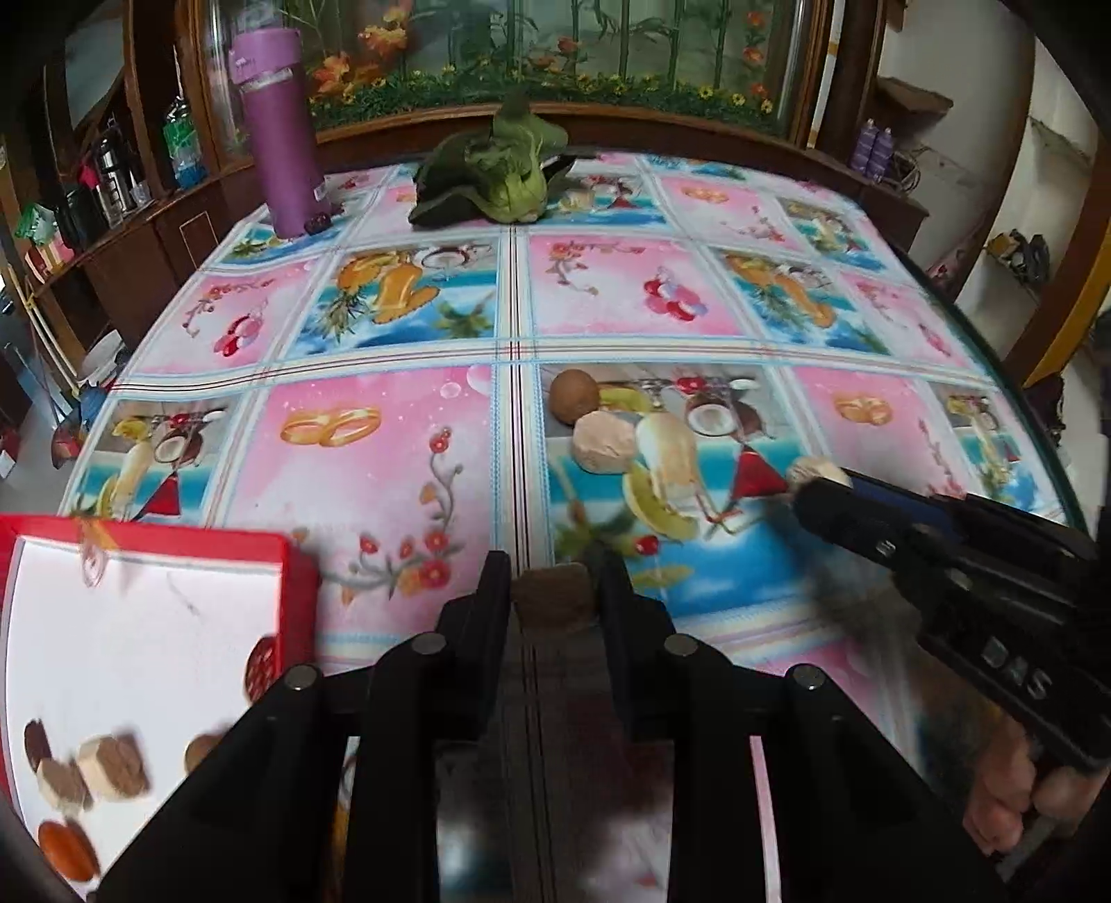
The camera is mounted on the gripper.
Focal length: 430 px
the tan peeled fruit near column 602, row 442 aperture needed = 24 millimetres
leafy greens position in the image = column 496, row 183
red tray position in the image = column 292, row 597
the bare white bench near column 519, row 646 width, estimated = Bare white bench not visible
